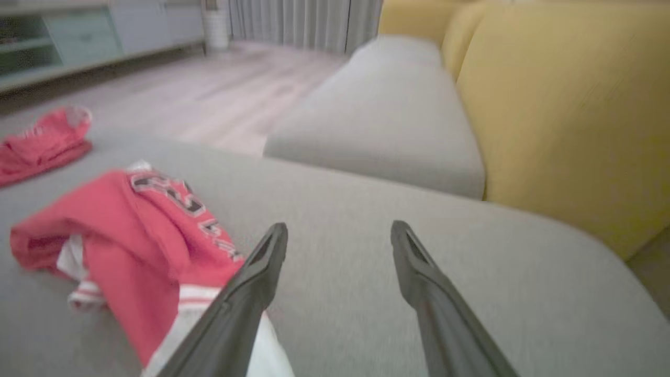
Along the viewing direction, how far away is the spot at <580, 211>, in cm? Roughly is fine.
49cm.
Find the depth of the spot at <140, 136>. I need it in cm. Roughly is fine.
51cm.
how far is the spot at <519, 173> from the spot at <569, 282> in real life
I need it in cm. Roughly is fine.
29cm.
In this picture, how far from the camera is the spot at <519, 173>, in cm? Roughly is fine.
53cm.
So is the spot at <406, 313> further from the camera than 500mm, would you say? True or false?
False.
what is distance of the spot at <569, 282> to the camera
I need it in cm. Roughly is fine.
31cm.
